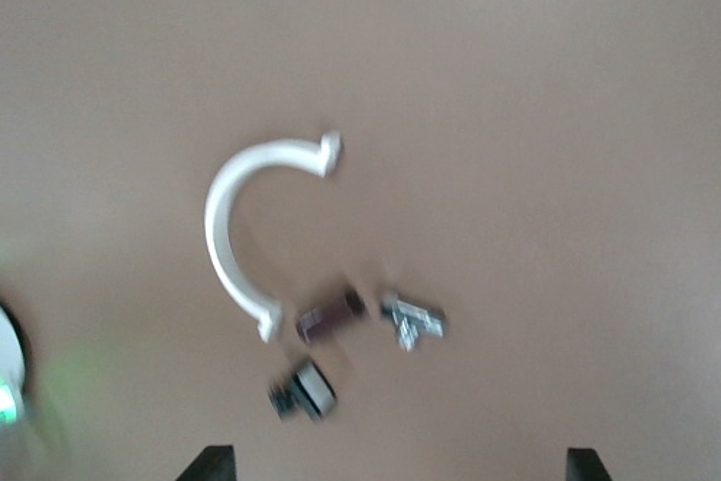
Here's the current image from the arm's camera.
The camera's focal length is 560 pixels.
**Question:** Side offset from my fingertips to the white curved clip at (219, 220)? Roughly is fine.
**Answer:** Looks like 19 centimetres left.

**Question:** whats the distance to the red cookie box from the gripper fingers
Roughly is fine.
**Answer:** I can't tell, because I don't see any red cookie box.

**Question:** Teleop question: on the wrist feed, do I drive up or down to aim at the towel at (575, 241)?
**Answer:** I don't see the towel anywhere in the frame.

